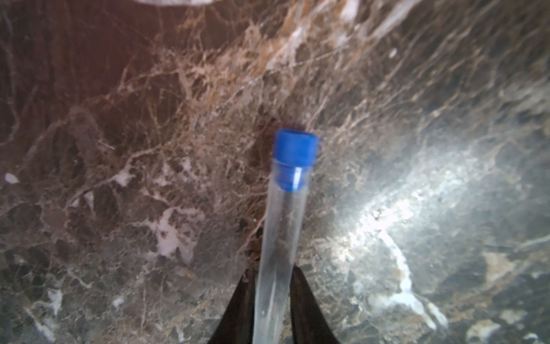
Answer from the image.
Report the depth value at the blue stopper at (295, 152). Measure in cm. 7.4 centimetres
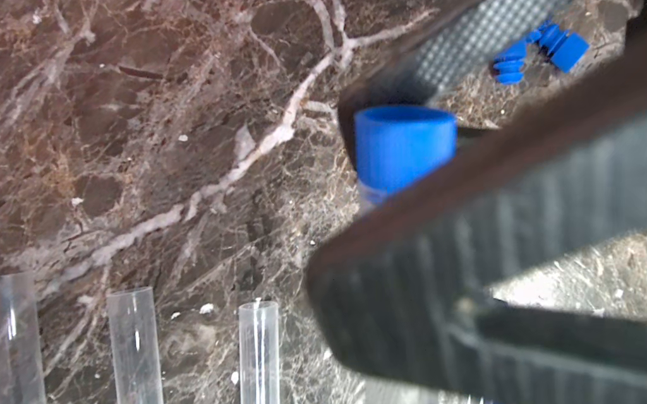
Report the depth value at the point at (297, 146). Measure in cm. 18.8 centimetres
